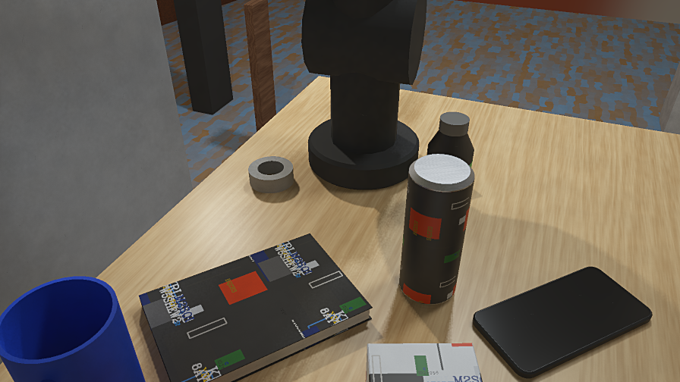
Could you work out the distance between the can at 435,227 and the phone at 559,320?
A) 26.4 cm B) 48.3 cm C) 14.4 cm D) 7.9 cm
C
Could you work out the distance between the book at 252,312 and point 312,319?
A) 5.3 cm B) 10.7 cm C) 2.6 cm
A
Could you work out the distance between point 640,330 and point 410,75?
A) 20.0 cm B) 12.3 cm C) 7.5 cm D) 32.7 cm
D
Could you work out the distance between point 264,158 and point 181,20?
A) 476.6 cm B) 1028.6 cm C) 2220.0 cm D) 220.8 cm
D
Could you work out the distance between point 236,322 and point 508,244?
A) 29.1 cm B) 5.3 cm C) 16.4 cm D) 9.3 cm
A
